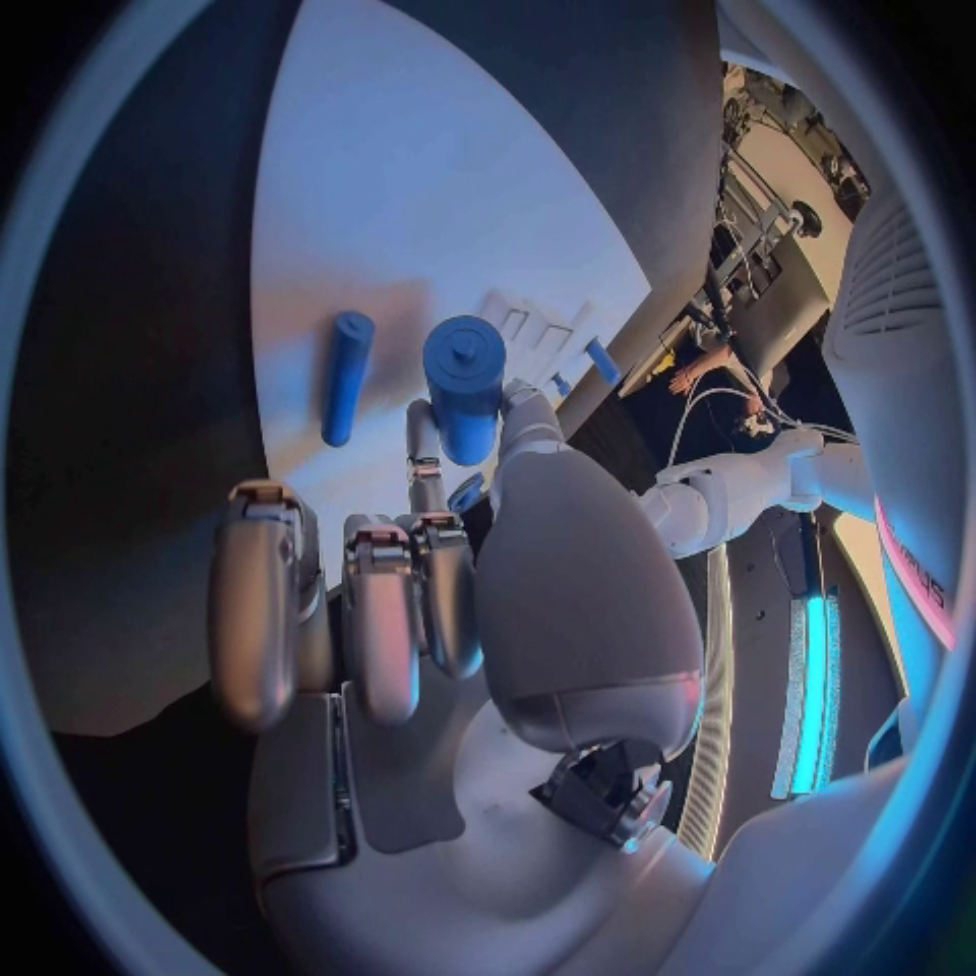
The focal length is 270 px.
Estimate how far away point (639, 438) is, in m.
2.229
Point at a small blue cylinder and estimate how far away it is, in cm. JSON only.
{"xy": [354, 330], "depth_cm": 8.0}
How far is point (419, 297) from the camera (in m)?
0.101
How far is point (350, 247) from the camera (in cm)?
6.6
